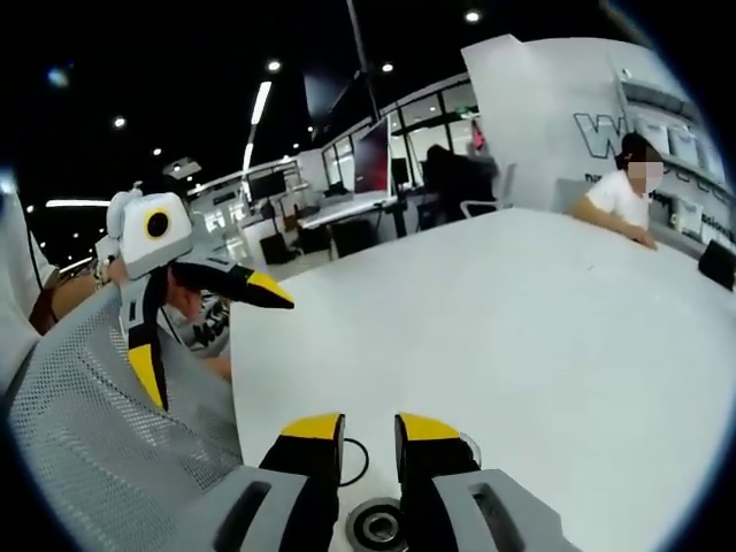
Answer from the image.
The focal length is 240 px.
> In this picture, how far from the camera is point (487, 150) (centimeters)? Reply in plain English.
From the lens, point (487, 150) is about 189.1cm away.
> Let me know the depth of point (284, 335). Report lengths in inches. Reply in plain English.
Point (284, 335) is at a depth of 12.5in.
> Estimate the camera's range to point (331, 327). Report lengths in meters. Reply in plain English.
From where the picture was taken, point (331, 327) is about 0.314m away.
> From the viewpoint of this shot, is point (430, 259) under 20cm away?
No
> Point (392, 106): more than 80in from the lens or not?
Yes
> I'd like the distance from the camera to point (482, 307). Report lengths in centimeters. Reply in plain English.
Point (482, 307) has a depth from the camera of 29.0cm.
